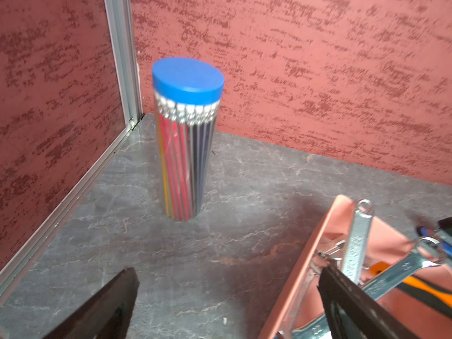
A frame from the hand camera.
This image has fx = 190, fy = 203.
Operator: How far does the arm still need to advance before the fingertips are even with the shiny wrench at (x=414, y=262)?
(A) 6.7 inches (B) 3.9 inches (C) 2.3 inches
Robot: B
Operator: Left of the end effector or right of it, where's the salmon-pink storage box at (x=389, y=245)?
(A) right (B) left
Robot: A
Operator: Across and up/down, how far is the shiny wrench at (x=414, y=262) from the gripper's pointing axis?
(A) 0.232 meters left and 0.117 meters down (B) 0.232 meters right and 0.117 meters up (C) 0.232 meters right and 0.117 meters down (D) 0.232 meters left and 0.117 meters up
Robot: C
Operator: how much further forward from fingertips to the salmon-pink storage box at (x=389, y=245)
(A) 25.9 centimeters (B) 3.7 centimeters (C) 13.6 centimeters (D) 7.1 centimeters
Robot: C
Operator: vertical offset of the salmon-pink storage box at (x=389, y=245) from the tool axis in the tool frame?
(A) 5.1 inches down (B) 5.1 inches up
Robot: A
